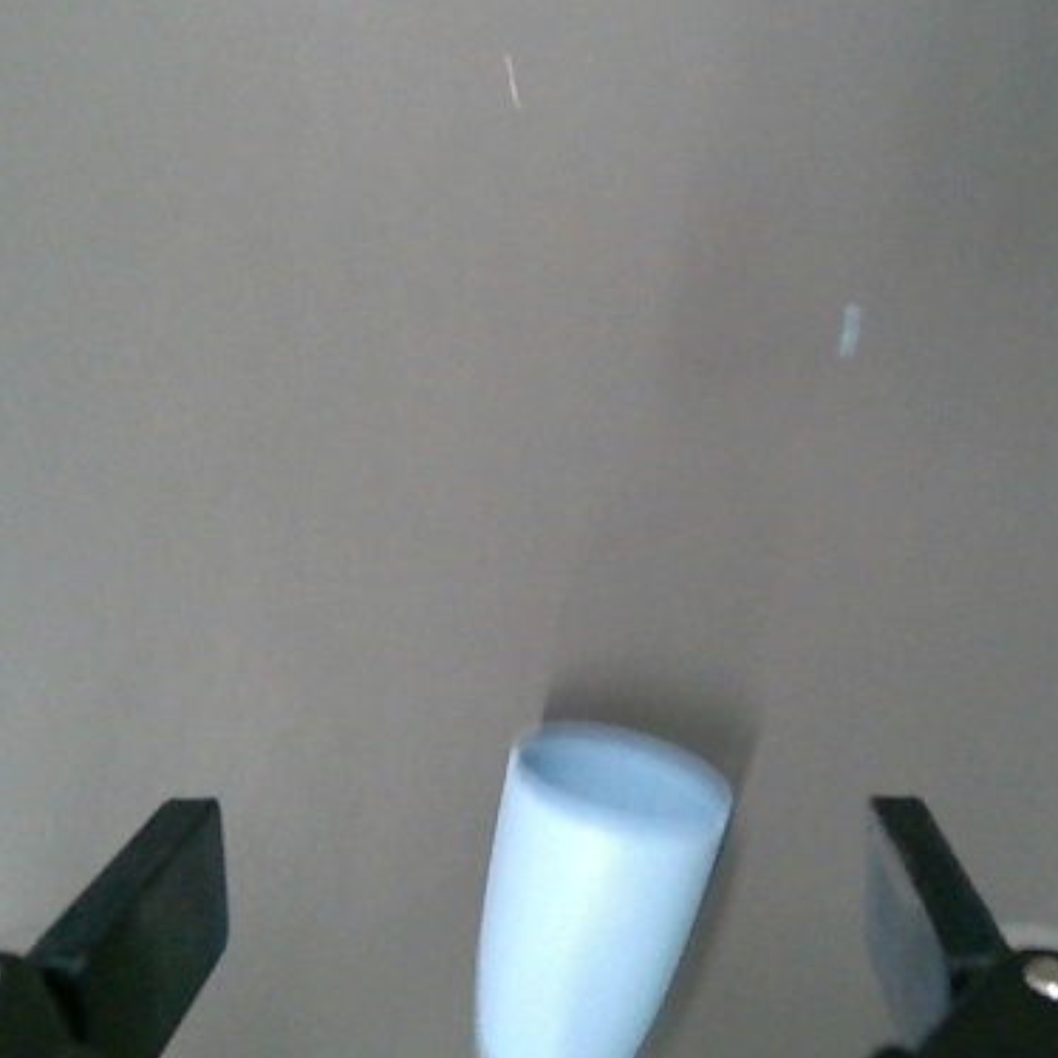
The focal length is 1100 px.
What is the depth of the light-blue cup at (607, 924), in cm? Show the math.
Real size ≈ 7.2 cm
Endpoints: (484, 897), (685, 942)
Size in pixels = √((685 - 484)² + (942 - 897)²) = 206 px
Depth = focal length · real size / size in pixels = 1100 · 7.2 / 206 = 38.4 cm
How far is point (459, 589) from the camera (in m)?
0.418
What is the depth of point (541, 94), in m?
0.423
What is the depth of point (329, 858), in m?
0.414
